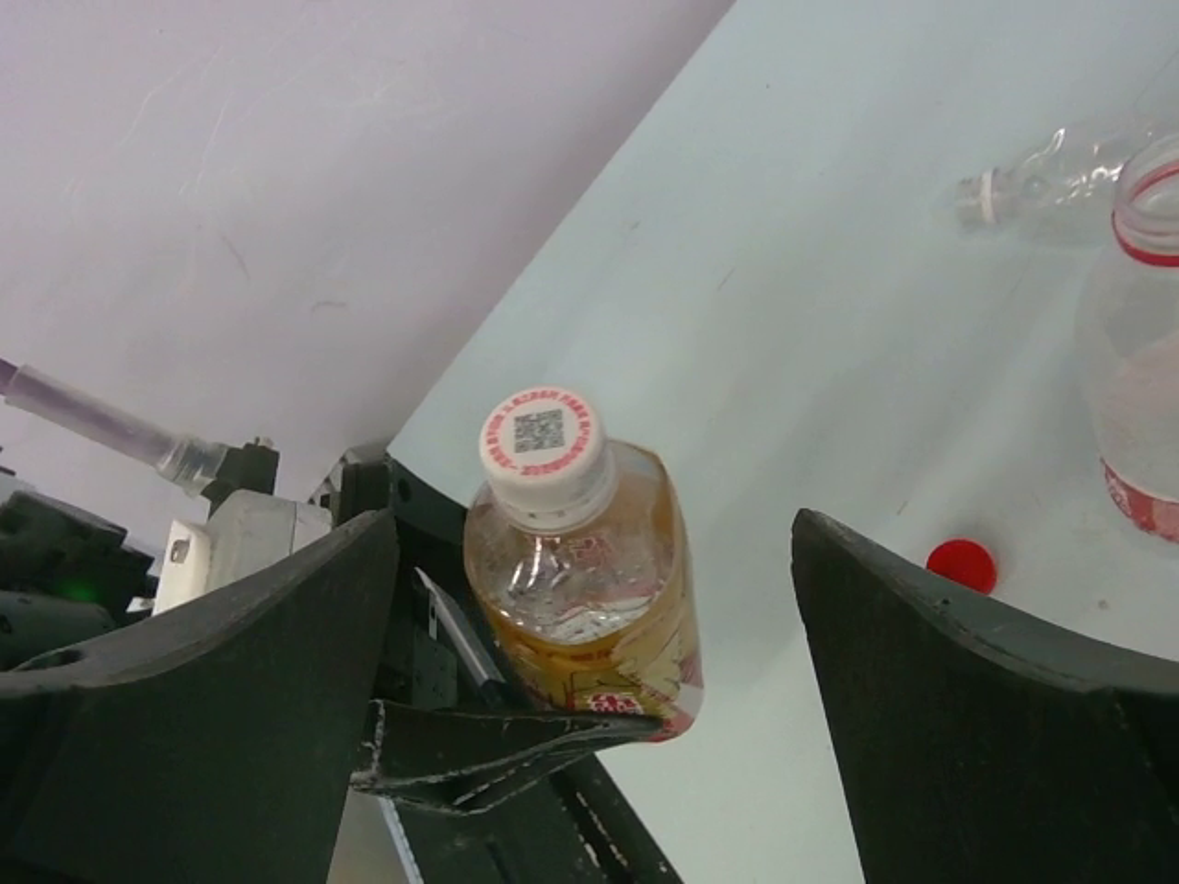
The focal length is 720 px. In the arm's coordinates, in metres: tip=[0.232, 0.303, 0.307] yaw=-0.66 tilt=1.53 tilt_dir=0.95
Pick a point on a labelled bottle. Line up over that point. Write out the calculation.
Labelled bottle: pixel (575, 544)
Going straight down, the gripper lands at: (955, 771)
Offset right in the picture ≈ -0.023 m
Offset up in the picture ≈ 0.014 m
Picture right, in the arm's axes = (cos(yaw), sin(yaw)) = (cos(-0.66), sin(-0.66)) = (0.790, -0.613)
Picture up, in the arm's axes = (-sin(yaw), cos(yaw)) = (0.613, 0.790)
Move = offset right * picture right + offset up * picture up = -0.023 * (0.790, -0.613) + 0.014 * (0.613, 0.790) = (-0.010, 0.025) m
Goal = tip + move = (0.232, 0.303) + (-0.010, 0.025) = (0.222, 0.328) m
Length of the move = sqrt((-0.010)^2 + 0.025^2) = 0.027 m
Lined up before moving (within 0.02 m)? 0.027 >= 0.02, so no
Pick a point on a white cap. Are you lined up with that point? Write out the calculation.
White cap: pixel (546, 455)
Going straight down, the gripper lands at: (955, 771)
Offset right in the picture ≈ -0.010 m
Offset up in the picture ≈ 0.020 m
Picture right, in the arm's axes = (cos(yaw), sin(yaw)) = (cos(-0.66), sin(-0.66)) = (0.790, -0.613)
Picture up, in the arm's axes = (-sin(yaw), cos(yaw)) = (0.613, 0.790)
Move = offset right * picture right + offset up * picture up = -0.010 * (0.790, -0.613) + 0.020 * (0.613, 0.790) = (0.004, 0.022) m
Goal = tip + move = (0.232, 0.303) + (0.004, 0.022) = (0.236, 0.325) m
Length of the move = sqrt(0.004^2 + 0.022^2) = 0.022 m
Lined up (within 0.02 m)? 0.022 >= 0.02, so no
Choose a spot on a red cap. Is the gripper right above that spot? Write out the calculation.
Red cap: pixel (960, 560)
Going straight down, the gripper lands at: (955, 771)
Offset right in the picture ≈ 0.033 m
Offset up in the picture ≈ 0.095 m
Picture right, in the arm's axes = (cos(yaw), sin(yaw)) = (cos(-0.66), sin(-0.66)) = (0.790, -0.613)
Picture up, in the arm's axes = (-sin(yaw), cos(yaw)) = (0.613, 0.790)
Move = offset right * picture right + offset up * picture up = 0.033 * (0.790, -0.613) + 0.095 * (0.613, 0.790) = (0.084, 0.055) m
Goal = tip + move = (0.232, 0.303) + (0.084, 0.055) = (0.316, 0.358) m
Length of the move = sqrt(0.084^2 + 0.055^2) = 0.100 m
Lined up (within 0.02 m)? 0.100 >= 0.02, so no
